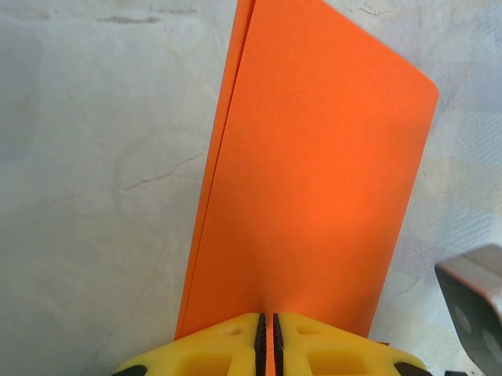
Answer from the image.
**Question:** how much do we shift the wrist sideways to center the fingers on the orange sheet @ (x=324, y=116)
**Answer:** right by 0.6 inches

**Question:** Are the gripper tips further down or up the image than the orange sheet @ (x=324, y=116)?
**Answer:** down

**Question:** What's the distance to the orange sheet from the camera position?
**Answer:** about 3.6 inches

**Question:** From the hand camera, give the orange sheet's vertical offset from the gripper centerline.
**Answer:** up by 2.1 inches

